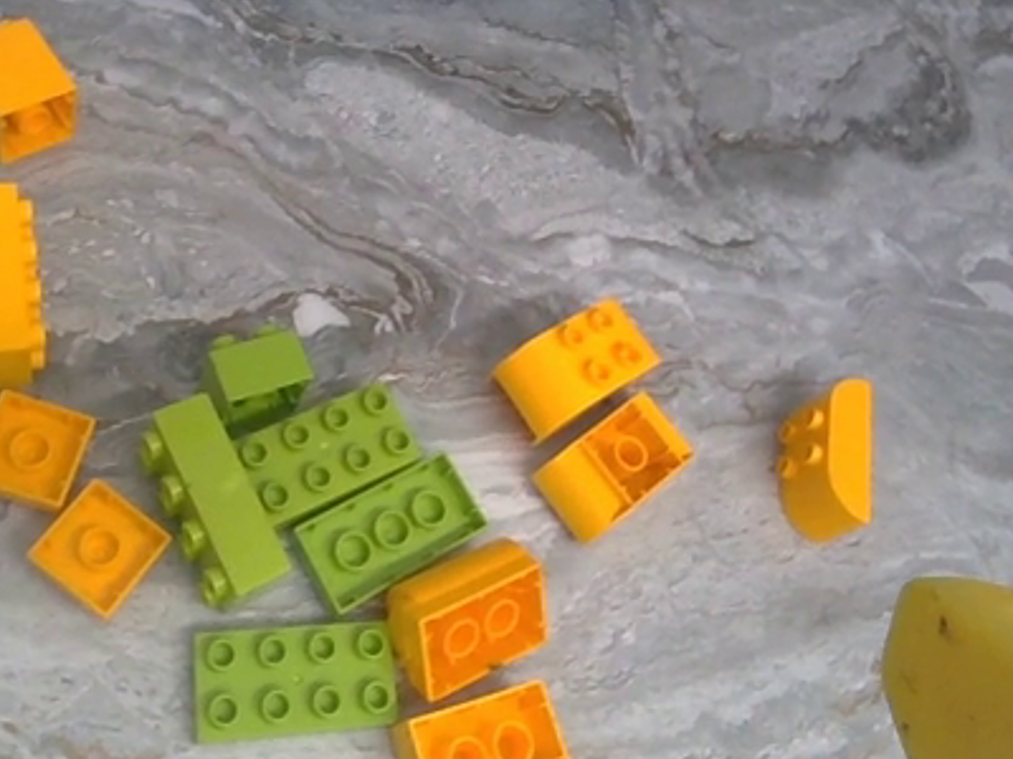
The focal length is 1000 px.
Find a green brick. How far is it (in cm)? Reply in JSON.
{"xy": [300, 676], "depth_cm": 31.0}
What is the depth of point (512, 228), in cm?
43.9
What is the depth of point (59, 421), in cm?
32.9
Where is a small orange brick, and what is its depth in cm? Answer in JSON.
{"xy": [29, 449], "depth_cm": 32.3}
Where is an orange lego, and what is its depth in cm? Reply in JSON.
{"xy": [492, 752], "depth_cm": 30.4}
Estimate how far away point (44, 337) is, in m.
0.328
